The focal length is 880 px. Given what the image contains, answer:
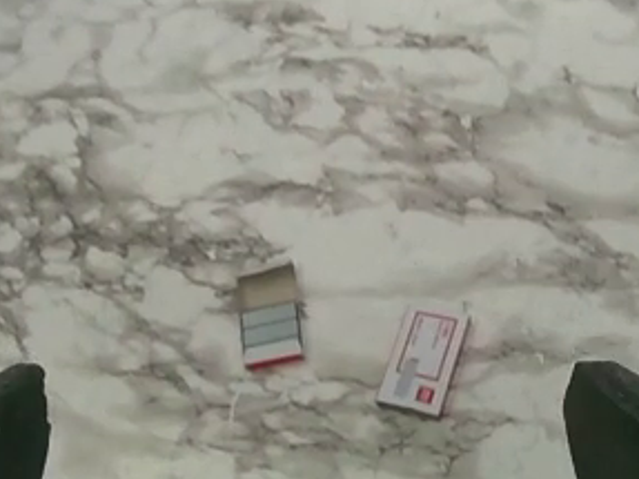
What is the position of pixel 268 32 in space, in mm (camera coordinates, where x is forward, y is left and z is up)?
(736, 42, 172)

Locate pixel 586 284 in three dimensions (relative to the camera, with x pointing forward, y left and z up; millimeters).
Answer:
(539, -166, -28)

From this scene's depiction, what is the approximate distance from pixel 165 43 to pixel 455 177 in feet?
0.98

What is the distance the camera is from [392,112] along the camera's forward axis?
655 mm

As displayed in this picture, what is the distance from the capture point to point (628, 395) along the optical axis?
0.12 meters

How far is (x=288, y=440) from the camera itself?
20.88 inches

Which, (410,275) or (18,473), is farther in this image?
(410,275)

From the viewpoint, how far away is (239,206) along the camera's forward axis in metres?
0.64

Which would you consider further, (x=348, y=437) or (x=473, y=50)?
(x=473, y=50)

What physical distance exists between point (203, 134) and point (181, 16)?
14.5cm

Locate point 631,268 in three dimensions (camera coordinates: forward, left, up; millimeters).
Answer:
(537, -194, -18)

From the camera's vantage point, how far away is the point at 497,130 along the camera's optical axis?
62.1cm

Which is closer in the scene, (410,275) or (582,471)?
(582,471)

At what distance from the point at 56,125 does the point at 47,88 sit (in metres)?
0.05

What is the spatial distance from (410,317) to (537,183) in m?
0.13

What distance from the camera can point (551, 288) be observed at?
1.781ft

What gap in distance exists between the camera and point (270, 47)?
72.5cm

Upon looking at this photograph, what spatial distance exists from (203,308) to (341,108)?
0.620 feet

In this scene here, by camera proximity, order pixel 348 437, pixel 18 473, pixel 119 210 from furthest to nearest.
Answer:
1. pixel 119 210
2. pixel 348 437
3. pixel 18 473

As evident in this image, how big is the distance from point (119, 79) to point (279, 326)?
0.30m

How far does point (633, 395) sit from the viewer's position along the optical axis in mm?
120

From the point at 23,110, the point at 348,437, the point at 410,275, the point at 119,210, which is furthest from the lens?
the point at 23,110

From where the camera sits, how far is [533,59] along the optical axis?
0.65 m
